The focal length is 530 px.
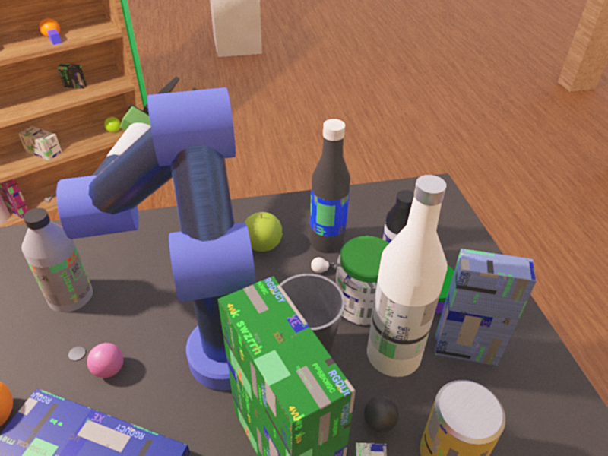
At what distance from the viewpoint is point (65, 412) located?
25.76 inches

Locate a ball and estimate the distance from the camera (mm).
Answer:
(105, 360), 687 mm

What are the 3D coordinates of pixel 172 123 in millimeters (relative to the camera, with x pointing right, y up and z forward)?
(-139, 111, 563)

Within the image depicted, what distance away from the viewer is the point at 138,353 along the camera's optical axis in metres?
0.74

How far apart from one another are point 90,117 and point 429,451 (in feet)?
6.30

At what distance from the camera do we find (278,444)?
504mm

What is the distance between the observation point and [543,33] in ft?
11.15

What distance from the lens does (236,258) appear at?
0.57 m

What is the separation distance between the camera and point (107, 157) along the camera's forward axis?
736 millimetres

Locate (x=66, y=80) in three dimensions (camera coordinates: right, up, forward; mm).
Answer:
(-860, 535, 1920)

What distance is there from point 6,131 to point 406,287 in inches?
72.87

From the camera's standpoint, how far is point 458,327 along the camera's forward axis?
697 mm

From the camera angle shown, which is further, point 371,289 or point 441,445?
point 371,289

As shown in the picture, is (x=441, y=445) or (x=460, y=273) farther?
(x=460, y=273)

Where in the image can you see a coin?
[77, 353]

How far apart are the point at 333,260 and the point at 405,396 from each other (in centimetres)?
26.2

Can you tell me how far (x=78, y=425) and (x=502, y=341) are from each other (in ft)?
1.79

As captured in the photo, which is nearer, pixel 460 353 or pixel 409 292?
pixel 409 292

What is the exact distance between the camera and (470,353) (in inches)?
28.66
